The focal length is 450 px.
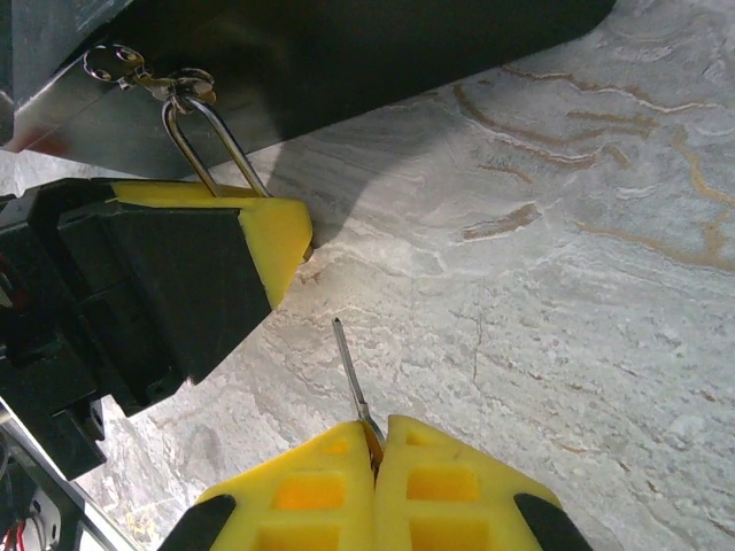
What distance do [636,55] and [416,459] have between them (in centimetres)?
11.7

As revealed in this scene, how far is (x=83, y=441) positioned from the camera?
4.62 inches

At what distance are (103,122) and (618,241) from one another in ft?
0.604

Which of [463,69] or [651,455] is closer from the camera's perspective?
[651,455]

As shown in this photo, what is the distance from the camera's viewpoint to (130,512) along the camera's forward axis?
0.261 metres

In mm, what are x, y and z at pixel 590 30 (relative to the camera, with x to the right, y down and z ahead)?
(62, -68, 123)

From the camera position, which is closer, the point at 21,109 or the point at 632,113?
the point at 632,113

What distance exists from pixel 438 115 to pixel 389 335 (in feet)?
0.255

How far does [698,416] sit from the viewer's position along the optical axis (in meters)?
0.105

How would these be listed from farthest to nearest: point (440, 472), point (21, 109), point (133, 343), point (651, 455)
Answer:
point (21, 109), point (133, 343), point (651, 455), point (440, 472)

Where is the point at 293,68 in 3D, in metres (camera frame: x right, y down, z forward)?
(-0.023, -0.064, 0.138)

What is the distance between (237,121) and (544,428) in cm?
15.3

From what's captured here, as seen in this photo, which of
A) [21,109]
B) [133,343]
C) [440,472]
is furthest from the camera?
[21,109]

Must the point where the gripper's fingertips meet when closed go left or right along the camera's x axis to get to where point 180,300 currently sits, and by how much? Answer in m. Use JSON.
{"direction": "left", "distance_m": 0.056}

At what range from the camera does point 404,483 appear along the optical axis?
0.067 metres

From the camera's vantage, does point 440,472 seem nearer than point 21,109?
Yes

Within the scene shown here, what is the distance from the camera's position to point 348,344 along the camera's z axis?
170mm

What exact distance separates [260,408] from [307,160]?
110mm

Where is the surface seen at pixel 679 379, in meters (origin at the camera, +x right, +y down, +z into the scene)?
(0.075, 0.025, 0.107)

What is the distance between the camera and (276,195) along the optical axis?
0.199 metres

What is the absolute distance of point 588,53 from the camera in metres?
0.124

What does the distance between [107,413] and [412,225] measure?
24.9cm

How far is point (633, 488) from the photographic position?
0.112 metres

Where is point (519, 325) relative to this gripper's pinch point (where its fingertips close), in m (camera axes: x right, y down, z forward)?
(0.043, -0.021, 0.038)

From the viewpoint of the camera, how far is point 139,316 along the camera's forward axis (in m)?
0.130

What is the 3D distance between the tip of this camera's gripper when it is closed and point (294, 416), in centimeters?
10.0

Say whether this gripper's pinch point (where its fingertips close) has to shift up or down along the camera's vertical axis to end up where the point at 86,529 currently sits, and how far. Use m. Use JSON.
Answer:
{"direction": "down", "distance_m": 0.135}
